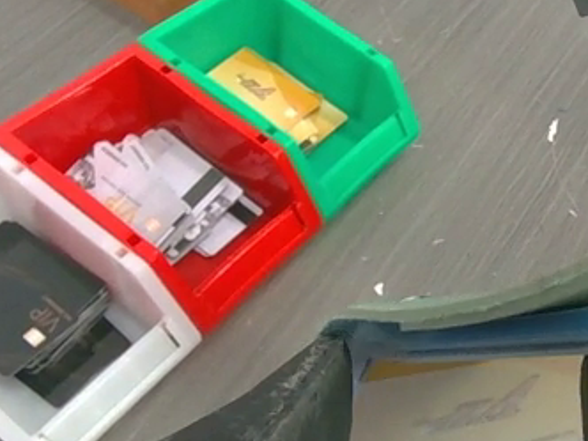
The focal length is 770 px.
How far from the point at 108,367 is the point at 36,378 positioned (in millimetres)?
63

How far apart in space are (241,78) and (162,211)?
0.147 m

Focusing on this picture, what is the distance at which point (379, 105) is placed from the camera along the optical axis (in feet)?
2.037

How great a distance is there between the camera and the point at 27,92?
66.2cm

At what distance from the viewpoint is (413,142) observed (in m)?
0.653

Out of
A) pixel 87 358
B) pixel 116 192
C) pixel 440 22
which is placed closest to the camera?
pixel 87 358

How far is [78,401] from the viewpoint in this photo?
1.570 feet

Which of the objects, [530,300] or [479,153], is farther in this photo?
[479,153]

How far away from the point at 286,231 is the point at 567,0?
43.1 centimetres

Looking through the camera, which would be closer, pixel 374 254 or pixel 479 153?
pixel 374 254

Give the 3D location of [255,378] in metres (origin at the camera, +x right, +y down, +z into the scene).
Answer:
(-0.023, 0.107, 0.535)

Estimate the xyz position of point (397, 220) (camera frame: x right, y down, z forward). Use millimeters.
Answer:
(83, 0, 608)

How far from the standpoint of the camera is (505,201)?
62.4 cm

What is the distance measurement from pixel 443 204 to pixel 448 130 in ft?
0.265

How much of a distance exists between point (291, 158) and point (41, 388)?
0.216 m

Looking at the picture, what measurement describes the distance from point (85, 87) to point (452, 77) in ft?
1.024

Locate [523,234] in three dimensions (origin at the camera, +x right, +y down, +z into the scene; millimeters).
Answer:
(187, 11, 606)

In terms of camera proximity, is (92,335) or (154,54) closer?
(92,335)

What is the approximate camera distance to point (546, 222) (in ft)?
2.014

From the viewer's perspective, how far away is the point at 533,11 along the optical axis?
75.5 centimetres

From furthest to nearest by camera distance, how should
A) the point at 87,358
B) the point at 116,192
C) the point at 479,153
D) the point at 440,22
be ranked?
the point at 440,22 > the point at 479,153 > the point at 116,192 > the point at 87,358

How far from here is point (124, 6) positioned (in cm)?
72.0

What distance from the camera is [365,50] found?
1.964 ft
